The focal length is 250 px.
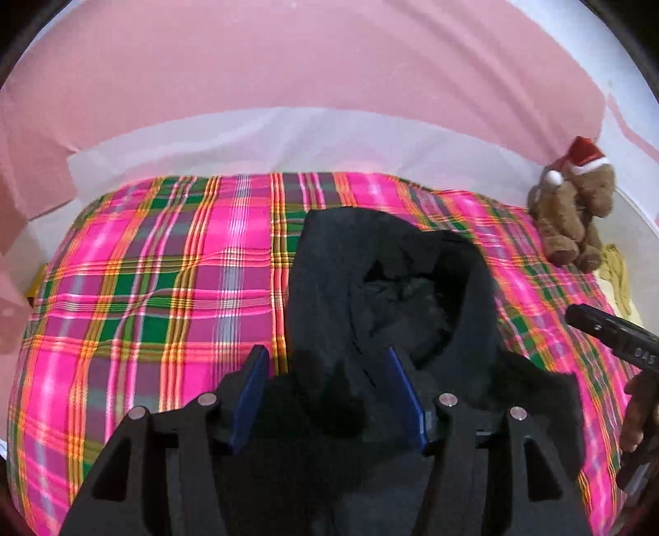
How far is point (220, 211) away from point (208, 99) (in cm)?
24.6

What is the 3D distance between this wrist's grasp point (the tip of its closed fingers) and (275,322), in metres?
0.17

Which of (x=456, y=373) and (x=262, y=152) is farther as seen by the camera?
(x=262, y=152)

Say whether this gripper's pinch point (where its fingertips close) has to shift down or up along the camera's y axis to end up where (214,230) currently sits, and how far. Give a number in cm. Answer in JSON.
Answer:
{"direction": "up", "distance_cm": 11.6}

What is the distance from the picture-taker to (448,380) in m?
0.22

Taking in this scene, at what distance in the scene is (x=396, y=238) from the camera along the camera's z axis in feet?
1.04

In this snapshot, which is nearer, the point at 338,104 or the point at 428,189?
the point at 338,104

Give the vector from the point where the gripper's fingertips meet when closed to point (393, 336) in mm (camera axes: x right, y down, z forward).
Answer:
(72, 22, 130)

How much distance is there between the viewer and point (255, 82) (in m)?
0.36

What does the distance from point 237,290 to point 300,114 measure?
14.56 inches

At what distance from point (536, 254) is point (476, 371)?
50.9 cm

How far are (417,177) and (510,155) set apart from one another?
0.32m

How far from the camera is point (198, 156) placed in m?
0.45

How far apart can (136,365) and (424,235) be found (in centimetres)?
38.5

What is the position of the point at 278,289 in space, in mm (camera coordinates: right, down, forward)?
(-60, 8, 322)

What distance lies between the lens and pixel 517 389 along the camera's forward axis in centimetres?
21.5

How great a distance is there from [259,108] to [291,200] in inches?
8.25

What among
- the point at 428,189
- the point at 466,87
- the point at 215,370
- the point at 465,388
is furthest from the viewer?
the point at 428,189

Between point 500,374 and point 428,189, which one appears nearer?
point 500,374

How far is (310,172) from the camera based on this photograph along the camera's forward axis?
1.682 ft

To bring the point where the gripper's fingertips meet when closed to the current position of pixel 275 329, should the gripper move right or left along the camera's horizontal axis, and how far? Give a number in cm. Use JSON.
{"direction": "left", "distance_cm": 5.8}

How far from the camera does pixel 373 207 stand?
0.47 meters

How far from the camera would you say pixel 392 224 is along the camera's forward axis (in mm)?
320

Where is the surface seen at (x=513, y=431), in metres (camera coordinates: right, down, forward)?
(0.056, 0.044, 0.050)

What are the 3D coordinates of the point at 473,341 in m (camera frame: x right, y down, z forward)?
(0.157, 0.062, 0.230)

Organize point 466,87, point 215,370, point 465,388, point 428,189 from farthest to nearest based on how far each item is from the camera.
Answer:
1. point 428,189
2. point 466,87
3. point 215,370
4. point 465,388

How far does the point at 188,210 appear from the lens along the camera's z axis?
0.39 meters
